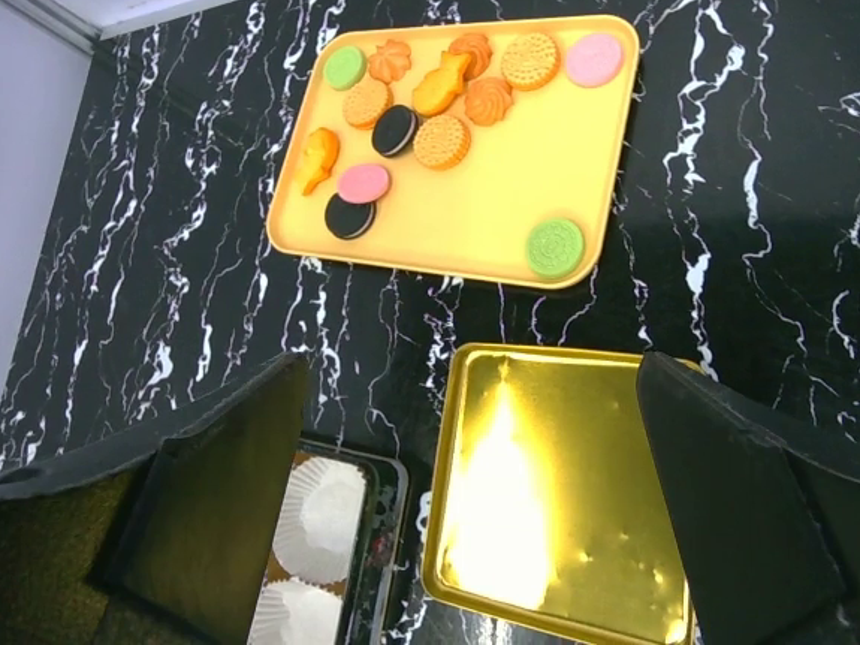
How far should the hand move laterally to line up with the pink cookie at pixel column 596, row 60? Right 9.4 cm
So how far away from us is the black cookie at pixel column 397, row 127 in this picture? ~49.7 cm
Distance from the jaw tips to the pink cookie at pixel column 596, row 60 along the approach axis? ~34.1 cm
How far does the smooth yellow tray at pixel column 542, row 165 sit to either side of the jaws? Right 5.3 cm
